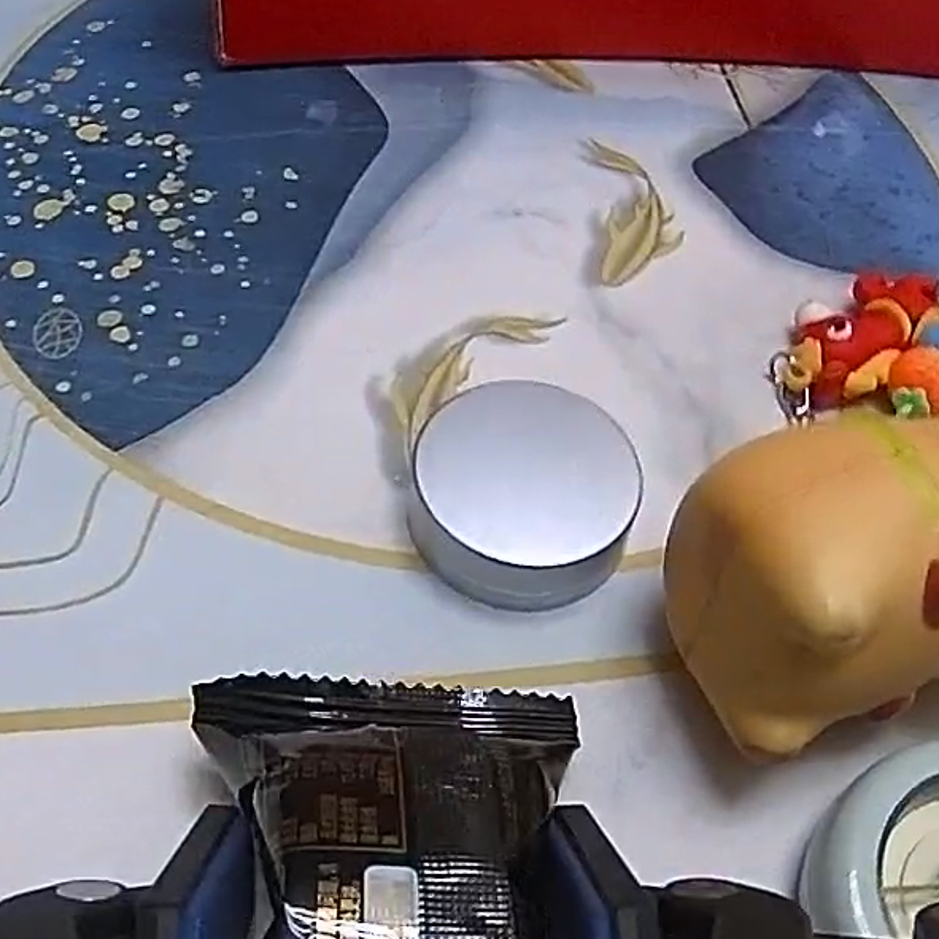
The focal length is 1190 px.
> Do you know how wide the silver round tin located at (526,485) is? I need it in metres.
Around 0.038 m, I'd say.
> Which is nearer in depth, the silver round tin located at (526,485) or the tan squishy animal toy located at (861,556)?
The tan squishy animal toy is the nearer one.
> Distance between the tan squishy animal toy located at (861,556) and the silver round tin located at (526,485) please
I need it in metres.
About 0.063 m apart.
